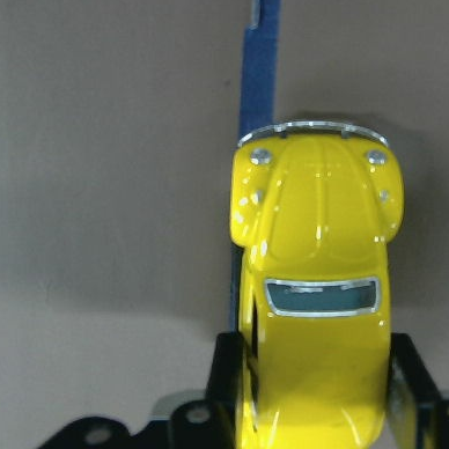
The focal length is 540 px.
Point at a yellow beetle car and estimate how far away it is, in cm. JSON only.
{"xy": [317, 287], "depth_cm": 13.4}
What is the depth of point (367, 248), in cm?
13.6
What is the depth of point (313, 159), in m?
0.14
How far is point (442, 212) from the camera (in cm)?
16.9
